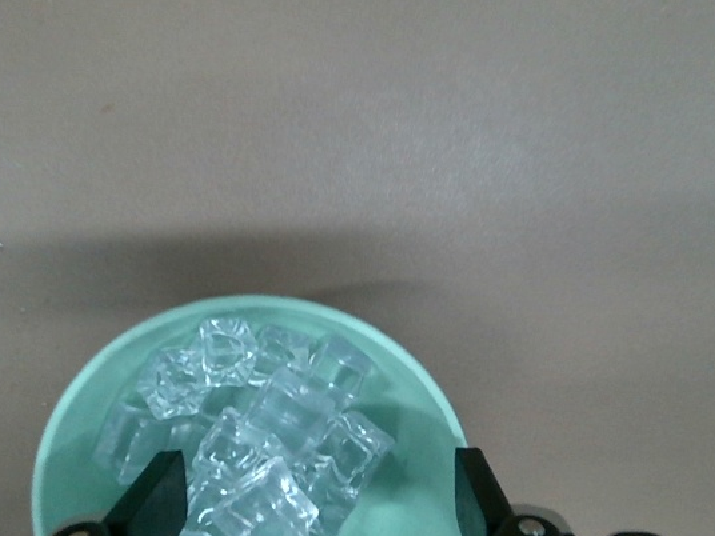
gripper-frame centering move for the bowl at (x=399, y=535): Right 27 millimeters / down 35 millimeters.
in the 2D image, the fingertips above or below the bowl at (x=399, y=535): Above.
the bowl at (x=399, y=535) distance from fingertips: 47 millimeters.
